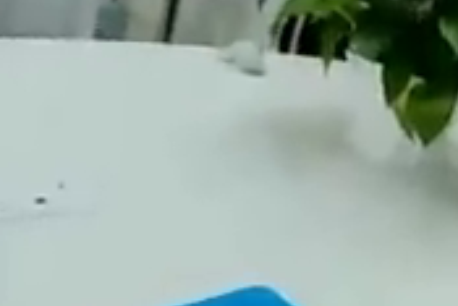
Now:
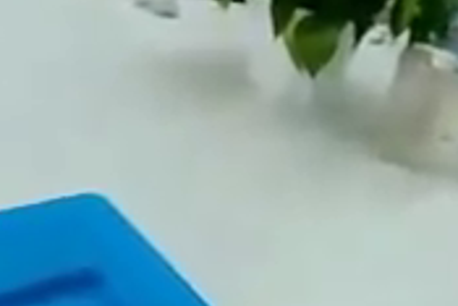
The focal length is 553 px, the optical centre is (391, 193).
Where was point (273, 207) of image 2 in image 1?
[407, 282]
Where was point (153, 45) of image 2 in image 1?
[245, 105]
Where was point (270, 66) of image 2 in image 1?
[374, 130]
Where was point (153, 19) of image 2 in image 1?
[240, 77]
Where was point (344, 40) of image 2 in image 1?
[457, 108]
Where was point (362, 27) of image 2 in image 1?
out of view
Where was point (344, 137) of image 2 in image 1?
[452, 202]
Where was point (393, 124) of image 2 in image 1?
out of view
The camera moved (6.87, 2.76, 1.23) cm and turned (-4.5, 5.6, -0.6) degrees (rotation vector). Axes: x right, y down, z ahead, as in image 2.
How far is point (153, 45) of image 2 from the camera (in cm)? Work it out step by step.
In image 1: (245, 105)
Lens distortion: too large to triangulate
Depth by eye: about 74.2 cm
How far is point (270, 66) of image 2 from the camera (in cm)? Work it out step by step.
In image 1: (374, 130)
Lens distortion: too large to triangulate
Depth by eye: about 84.9 cm
